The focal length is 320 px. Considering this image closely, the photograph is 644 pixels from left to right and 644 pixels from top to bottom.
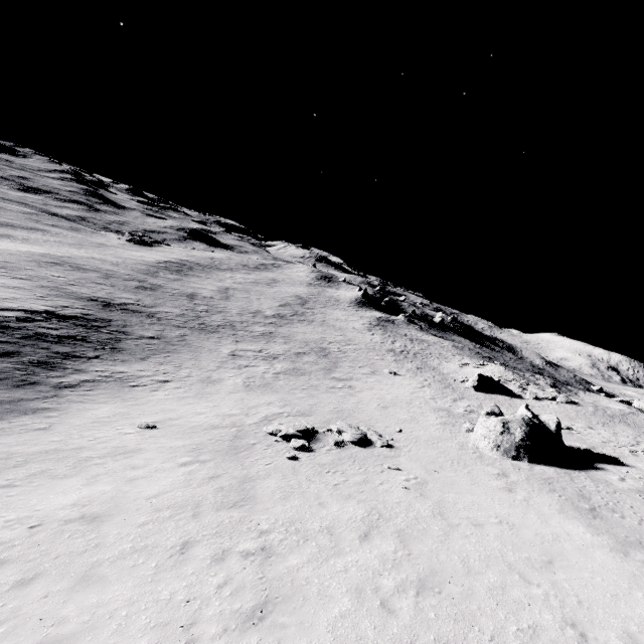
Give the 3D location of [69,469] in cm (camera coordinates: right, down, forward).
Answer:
(-934, 547, 1194)

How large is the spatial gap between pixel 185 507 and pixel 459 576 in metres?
8.37

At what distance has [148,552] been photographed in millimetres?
8461

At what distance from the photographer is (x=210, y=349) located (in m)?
34.9

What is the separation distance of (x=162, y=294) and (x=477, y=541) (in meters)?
52.4

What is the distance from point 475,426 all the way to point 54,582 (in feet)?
67.5

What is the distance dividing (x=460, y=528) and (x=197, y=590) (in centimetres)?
815

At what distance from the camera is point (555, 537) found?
10633 millimetres

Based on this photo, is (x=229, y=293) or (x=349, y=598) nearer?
(x=349, y=598)

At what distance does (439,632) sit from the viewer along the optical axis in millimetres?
6883

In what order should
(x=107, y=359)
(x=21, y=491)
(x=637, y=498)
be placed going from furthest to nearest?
(x=107, y=359), (x=637, y=498), (x=21, y=491)

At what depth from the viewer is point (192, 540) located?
9.05 metres

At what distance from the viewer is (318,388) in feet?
96.1

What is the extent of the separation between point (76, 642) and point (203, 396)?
16972 mm

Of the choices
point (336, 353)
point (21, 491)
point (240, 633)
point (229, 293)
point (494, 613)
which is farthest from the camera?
point (229, 293)

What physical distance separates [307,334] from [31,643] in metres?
48.1

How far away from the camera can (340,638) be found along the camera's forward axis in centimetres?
656

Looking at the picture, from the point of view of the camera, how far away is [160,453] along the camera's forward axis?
553 inches

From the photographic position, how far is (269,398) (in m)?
24.3

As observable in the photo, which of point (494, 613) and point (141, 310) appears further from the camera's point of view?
point (141, 310)

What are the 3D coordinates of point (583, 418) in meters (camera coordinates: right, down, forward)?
(26.89, 9.90, 33.16)

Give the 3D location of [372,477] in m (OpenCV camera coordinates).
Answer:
(2.19, 6.71, 13.89)

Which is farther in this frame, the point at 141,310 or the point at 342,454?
the point at 141,310
